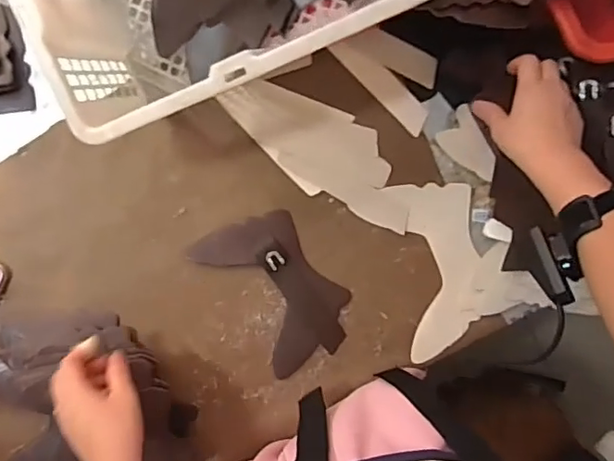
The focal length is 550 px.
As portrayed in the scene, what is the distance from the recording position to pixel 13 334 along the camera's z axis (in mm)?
639

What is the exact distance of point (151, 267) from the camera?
25.92 inches

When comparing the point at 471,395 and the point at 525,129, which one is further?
the point at 471,395

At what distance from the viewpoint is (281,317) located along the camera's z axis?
0.669 meters

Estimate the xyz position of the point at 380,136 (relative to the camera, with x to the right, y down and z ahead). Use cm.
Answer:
(8.6, -10.9, 67.8)

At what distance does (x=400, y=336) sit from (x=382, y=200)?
0.169m

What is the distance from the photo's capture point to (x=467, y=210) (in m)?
0.687

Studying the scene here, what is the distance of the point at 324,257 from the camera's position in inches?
26.71

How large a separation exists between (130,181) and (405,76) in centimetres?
34.9

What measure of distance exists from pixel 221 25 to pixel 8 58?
0.246 m

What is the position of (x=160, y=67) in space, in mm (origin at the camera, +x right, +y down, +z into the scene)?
(-166, -182, 638)

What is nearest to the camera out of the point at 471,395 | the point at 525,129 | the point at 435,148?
the point at 525,129

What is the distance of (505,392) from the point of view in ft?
3.314

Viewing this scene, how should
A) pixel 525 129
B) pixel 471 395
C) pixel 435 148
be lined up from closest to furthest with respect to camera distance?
pixel 525 129 → pixel 435 148 → pixel 471 395

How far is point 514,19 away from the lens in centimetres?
60.5

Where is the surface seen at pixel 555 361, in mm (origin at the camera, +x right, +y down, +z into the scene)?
(648, 346, 1448)

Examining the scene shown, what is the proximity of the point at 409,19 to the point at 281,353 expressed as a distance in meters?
0.416

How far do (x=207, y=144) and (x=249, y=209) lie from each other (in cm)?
9.0

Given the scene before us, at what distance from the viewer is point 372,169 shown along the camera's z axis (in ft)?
2.214

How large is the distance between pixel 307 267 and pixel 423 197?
16.3 cm

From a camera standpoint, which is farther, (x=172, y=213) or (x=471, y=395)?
(x=471, y=395)

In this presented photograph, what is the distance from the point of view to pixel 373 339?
2.233ft

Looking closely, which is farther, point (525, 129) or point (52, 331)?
point (52, 331)
